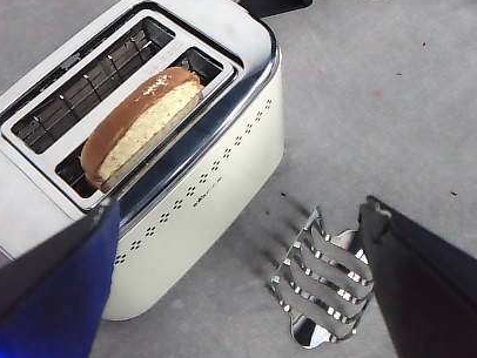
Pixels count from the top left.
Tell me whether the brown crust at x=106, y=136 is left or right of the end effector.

left

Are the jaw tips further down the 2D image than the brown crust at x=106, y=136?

yes

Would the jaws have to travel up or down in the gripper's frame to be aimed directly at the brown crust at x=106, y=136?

down

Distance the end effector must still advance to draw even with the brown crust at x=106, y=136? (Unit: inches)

7.7 inches

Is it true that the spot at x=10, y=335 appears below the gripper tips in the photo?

yes

